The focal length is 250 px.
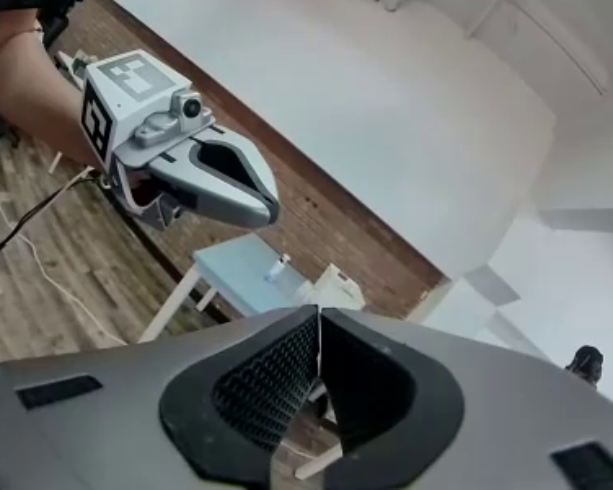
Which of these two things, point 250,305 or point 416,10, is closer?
point 250,305

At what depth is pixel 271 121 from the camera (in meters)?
1.47

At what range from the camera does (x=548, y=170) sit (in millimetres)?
1228

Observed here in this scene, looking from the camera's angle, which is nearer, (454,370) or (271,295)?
(454,370)

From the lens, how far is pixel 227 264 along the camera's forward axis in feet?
3.57

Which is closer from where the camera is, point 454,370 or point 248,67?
point 454,370

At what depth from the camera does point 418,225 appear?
4.872 ft

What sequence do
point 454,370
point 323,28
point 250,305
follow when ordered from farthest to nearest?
1. point 323,28
2. point 250,305
3. point 454,370

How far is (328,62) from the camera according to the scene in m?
1.36

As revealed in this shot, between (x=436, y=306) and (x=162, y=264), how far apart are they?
1.97 metres

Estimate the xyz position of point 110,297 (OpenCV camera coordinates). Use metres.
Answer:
(-1.127, 0.349, 1.259)

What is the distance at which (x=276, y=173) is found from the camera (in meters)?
1.66

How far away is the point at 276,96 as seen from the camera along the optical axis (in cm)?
143.6

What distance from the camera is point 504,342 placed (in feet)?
5.49

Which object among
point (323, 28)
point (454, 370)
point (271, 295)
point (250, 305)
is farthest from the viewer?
point (323, 28)

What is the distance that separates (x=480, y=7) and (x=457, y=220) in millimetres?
1532

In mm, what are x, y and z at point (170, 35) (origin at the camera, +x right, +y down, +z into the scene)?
(-1173, -1657, 1430)

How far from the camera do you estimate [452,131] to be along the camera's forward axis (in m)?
1.35

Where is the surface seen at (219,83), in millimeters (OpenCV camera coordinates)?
(-646, -1119, 1469)

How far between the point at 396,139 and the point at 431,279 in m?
1.01

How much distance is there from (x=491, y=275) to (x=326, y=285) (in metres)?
1.01

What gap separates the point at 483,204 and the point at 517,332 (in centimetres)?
109.3

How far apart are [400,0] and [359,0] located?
1.069 ft
